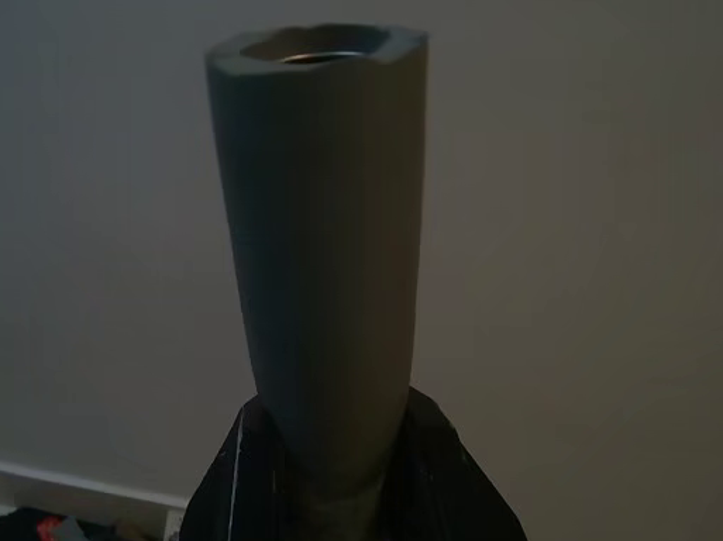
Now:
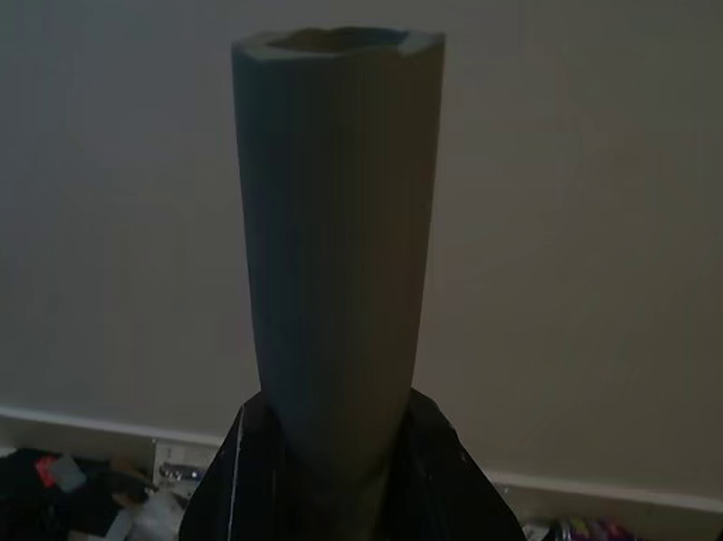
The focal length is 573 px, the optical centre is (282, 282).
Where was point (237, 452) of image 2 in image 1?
on the gripper
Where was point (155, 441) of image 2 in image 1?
[167, 509]
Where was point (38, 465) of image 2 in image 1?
[40, 527]
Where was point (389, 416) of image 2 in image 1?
on the gripper
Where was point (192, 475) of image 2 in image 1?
out of view
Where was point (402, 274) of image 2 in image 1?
on the gripper
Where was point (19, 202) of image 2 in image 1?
[50, 259]
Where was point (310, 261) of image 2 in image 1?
moved
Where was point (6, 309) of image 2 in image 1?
[24, 364]
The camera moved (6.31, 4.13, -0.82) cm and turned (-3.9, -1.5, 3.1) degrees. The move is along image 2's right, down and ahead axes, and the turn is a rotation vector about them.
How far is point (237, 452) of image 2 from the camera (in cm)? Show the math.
Same point in image 1: it moves with the camera, so can't triangulate
Depth: about 7.4 cm
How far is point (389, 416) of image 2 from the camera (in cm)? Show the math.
Same point in image 1: it moves with the camera, so can't triangulate
Depth: about 7.8 cm
